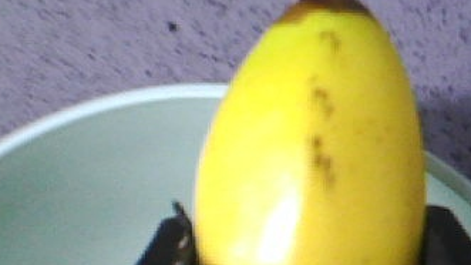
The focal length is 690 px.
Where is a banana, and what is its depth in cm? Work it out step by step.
Position in the image: (309, 187)
Edge pixels: (195, 205), (424, 210)
Span in pixels = sqrt((424 - 195)**2 + (210 - 205)**2) = 229 px
Real span ~ 3.2 cm
Depth = focal length * real span / span in pixels = 690 * 3.2 / 229 = 9.6 cm
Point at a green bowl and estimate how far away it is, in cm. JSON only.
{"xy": [34, 230], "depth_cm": 19.3}
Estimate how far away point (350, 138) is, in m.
0.092
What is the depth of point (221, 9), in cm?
29.5
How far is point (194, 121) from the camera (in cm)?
17.2
